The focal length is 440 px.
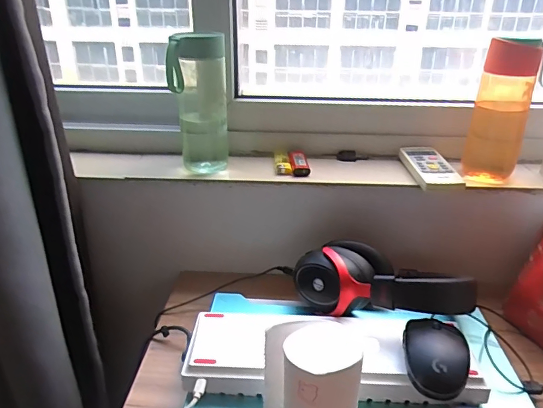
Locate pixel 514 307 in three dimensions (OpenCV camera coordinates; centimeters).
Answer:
(32.9, 13.9, 58.9)

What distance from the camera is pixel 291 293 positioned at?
23.78 inches

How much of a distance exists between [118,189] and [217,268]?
199 millimetres

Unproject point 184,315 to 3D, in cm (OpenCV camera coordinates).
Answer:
(-11.9, 15.2, 59.7)

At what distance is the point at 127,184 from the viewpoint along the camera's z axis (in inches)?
25.09

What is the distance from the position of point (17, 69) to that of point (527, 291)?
26.30 inches

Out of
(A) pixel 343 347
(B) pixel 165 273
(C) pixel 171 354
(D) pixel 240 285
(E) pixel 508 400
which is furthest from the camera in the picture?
(B) pixel 165 273

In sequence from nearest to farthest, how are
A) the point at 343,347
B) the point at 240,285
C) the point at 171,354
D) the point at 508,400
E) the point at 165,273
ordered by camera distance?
1. the point at 343,347
2. the point at 508,400
3. the point at 171,354
4. the point at 240,285
5. the point at 165,273

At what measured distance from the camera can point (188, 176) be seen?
2.049 ft

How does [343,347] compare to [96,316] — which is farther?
[96,316]

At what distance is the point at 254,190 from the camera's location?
0.639 meters

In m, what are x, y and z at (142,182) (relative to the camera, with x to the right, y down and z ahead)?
(-0.188, -0.031, 0.633)

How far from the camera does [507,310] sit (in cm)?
60.4

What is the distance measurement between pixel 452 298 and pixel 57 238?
48.4 centimetres

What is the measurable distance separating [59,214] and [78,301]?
0.430 ft

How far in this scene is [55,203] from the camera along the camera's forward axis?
531 mm

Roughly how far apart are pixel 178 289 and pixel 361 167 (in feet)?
1.085

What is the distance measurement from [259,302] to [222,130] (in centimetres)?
25.3

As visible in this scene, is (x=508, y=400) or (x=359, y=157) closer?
(x=508, y=400)

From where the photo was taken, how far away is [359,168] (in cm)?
66.4

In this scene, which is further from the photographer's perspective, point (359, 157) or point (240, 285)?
point (359, 157)

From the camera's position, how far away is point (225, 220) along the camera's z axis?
66.4cm

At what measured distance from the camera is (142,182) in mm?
633
